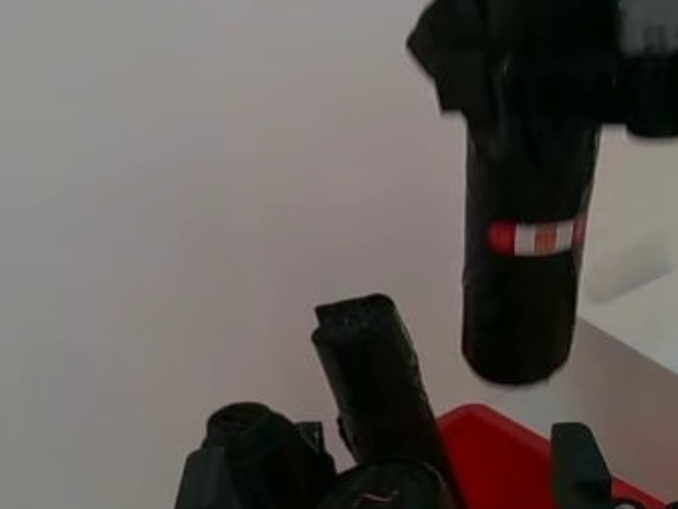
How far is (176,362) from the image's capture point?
1.529 feet

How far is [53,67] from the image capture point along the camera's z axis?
1.350 ft

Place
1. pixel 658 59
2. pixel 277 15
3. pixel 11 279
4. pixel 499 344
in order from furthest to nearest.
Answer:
pixel 277 15 > pixel 11 279 > pixel 499 344 > pixel 658 59

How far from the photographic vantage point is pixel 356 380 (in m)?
0.372

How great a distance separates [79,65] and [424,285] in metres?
0.258

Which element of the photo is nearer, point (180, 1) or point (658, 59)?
point (658, 59)

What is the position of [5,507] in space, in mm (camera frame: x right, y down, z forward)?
(-178, 135, 435)

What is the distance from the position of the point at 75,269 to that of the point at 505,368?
257 mm

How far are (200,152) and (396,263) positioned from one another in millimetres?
150

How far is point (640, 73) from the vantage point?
0.211 metres

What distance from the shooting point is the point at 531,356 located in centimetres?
26.7

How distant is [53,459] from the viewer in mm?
443

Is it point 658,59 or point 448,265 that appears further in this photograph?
point 448,265

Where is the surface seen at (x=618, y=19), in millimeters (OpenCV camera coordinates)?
(80, -67, 222)

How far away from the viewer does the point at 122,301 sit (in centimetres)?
44.6

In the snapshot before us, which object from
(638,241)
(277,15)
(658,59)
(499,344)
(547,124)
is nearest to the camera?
(658,59)

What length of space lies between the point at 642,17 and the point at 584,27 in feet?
0.056

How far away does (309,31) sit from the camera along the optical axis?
469 mm

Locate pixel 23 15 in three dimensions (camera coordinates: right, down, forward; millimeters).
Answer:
(-161, -122, 400)

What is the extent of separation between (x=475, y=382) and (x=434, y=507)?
12.69 inches

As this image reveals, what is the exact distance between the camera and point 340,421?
15.47 inches

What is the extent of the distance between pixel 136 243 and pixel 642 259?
0.330 meters

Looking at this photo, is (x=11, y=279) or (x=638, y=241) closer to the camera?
(x=11, y=279)
